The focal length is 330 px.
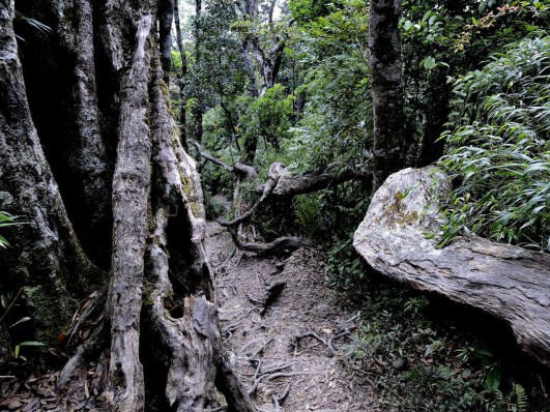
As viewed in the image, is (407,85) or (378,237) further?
(407,85)

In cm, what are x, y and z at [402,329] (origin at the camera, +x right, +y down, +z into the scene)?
(152, 147, 376)

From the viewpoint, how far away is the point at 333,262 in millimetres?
5305

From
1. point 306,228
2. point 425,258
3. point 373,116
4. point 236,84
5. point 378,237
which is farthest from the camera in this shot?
point 236,84

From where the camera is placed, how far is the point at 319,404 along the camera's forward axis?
136 inches

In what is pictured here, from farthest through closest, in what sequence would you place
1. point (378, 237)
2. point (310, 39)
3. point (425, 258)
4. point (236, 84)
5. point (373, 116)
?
point (236, 84), point (310, 39), point (373, 116), point (378, 237), point (425, 258)

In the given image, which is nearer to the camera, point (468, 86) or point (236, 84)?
point (468, 86)

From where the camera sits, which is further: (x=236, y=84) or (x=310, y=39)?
(x=236, y=84)

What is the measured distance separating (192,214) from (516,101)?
3.25 metres

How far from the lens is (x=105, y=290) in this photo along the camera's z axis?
8.78 ft

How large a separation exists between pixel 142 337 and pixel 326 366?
7.56 ft

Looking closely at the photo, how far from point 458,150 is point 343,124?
3.08 meters

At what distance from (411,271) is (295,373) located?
2.35m

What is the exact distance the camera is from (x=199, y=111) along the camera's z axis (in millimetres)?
11369

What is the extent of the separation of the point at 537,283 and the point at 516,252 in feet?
1.01

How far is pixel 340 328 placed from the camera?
4.40 meters

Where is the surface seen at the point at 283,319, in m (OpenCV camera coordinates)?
(0.14, 1.71, 4.96)

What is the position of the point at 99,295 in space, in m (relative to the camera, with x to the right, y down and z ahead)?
(-1.31, 0.68, 2.65)

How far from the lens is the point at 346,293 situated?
487 cm

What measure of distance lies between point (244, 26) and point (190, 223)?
8.84m

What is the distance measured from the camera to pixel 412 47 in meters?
4.37

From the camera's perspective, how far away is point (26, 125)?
2382 mm

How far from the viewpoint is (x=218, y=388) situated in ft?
9.17
